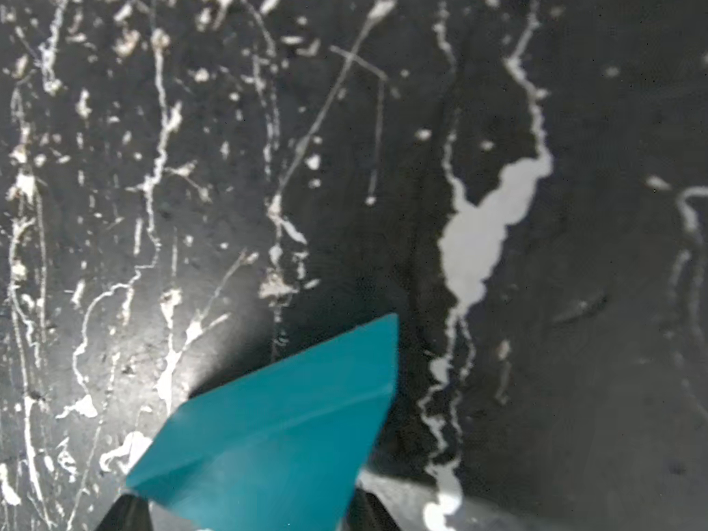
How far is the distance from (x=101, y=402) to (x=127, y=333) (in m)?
0.023

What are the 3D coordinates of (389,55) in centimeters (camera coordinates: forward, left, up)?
(9.0, -0.6, 3.7)

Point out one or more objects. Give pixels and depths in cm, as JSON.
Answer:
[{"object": "black marble worktop", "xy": [37, 122], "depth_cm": 9.8}]

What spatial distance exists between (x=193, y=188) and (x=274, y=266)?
0.025 m

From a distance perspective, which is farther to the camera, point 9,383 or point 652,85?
point 9,383

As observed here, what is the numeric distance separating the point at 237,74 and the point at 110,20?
3.2 centimetres

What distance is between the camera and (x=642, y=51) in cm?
8.7

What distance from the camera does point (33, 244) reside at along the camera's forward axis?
0.349ft

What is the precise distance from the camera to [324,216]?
98 millimetres

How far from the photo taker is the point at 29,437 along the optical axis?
0.122 m

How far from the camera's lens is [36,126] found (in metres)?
0.098

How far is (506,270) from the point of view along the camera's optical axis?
0.321 ft

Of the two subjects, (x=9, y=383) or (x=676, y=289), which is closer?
(x=676, y=289)

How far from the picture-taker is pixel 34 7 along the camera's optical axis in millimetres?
92

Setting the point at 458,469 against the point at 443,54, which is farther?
the point at 458,469

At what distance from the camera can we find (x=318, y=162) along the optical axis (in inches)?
3.77

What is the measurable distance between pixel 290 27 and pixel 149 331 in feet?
0.243

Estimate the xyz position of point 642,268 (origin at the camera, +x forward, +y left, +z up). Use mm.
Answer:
(96, -49, 0)
